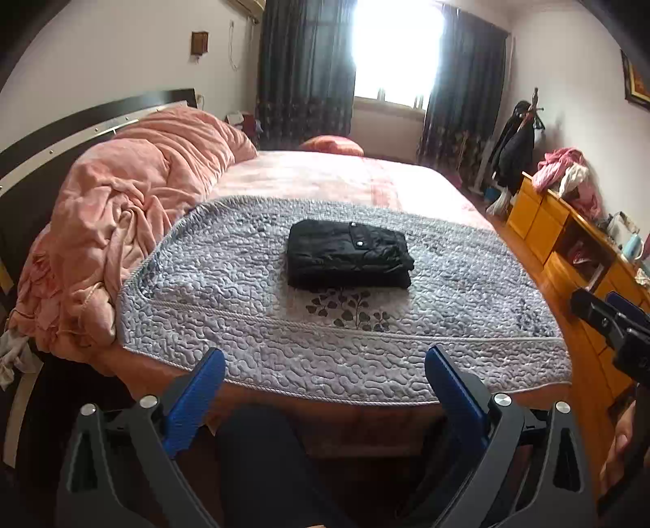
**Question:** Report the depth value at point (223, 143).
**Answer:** Its depth is about 1151 millimetres.

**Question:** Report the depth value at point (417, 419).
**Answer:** Its depth is about 426 millimetres.

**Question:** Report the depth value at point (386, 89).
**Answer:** Its depth is about 2595 millimetres.

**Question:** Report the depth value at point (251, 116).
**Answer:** Its depth is about 2252 millimetres.

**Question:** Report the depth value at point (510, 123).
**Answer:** Its depth is about 1801 millimetres.

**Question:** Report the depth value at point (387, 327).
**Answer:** Its depth is about 547 millimetres.

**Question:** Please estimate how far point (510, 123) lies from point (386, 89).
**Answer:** They're about 1687 millimetres apart.

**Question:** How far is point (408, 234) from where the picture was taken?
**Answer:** About 853 millimetres from the camera.

